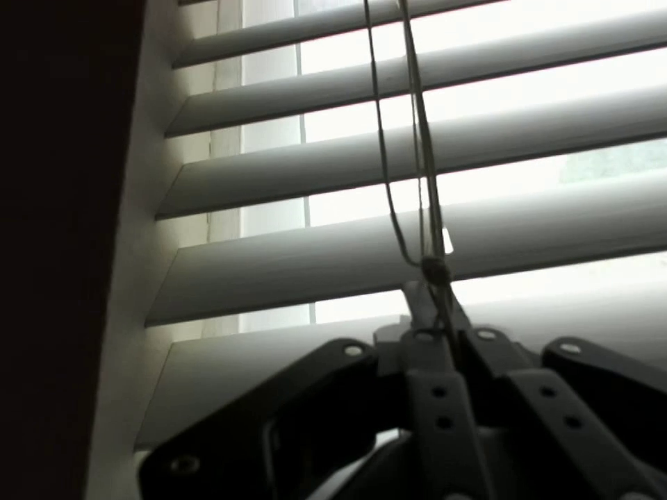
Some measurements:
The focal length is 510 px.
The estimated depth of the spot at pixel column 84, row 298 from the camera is 6.4 inches.
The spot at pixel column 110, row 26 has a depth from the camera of 8.4 inches.
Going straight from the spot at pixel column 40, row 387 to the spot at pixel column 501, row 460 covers 5.3 inches.
